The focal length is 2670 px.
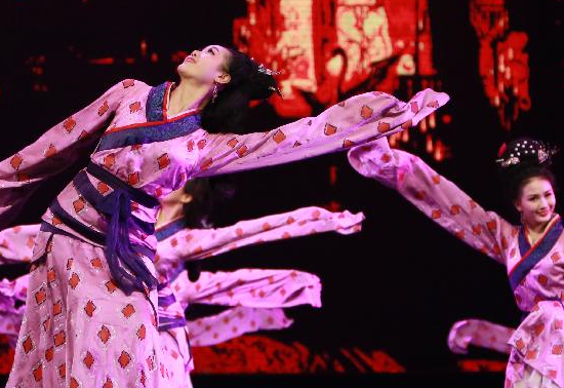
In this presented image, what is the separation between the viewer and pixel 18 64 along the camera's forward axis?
1187 cm

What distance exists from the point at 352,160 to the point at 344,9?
3959 millimetres

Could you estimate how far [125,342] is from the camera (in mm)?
6329

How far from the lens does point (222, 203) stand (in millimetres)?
11222

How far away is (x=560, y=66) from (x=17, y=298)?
306 cm

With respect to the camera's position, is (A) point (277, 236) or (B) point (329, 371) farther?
(B) point (329, 371)

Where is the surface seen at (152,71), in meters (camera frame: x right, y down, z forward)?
(-0.57, -0.54, 11.82)

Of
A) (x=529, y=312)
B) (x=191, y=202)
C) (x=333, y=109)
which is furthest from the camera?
(x=191, y=202)

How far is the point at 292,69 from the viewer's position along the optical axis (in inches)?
469

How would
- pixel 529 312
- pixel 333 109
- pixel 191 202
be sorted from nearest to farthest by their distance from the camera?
pixel 333 109 → pixel 529 312 → pixel 191 202

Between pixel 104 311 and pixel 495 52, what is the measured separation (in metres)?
5.92

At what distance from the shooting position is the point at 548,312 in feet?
27.3

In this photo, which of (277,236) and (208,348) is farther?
(208,348)

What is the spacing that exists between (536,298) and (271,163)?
7.55 feet

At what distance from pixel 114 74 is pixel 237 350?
1.34 metres

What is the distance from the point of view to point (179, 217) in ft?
33.3

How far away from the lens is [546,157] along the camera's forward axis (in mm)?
8647

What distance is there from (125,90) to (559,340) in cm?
215

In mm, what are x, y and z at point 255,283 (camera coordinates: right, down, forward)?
(-103, 355, 10571)

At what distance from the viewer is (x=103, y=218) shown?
21.1ft

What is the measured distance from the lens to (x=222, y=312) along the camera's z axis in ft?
38.0

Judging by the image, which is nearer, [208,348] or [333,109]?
[333,109]

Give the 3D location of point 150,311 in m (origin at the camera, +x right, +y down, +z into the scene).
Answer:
(-0.32, 0.29, 6.49)
